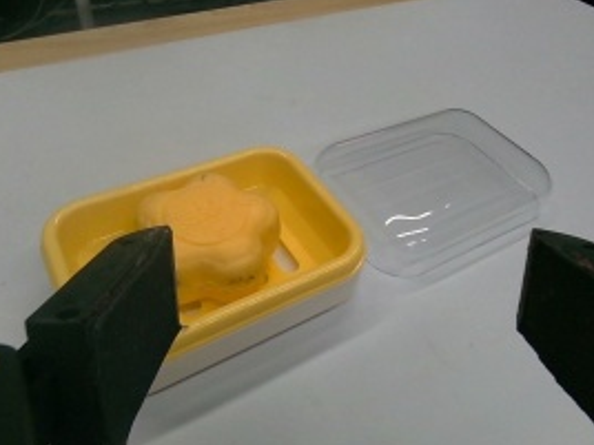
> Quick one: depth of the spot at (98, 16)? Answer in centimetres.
169.4 centimeters
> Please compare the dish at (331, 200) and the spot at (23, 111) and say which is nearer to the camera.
The dish at (331, 200)
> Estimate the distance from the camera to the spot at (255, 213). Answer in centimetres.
21.2 centimeters
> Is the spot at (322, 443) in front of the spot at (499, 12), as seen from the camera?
Yes
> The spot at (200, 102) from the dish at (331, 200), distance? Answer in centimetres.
16.2 centimeters
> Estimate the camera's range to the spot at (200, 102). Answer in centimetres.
34.9 centimeters
